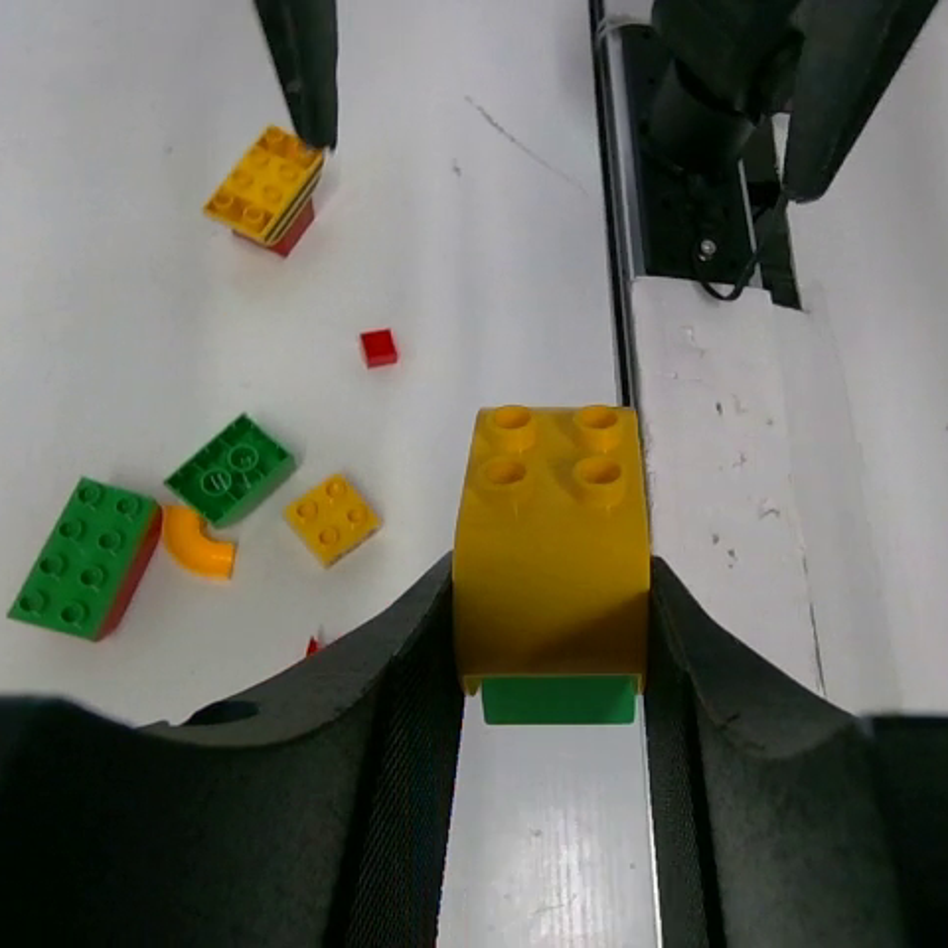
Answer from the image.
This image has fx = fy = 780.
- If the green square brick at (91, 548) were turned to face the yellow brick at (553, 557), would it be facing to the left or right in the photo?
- Right
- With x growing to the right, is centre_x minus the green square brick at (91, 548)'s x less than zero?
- No
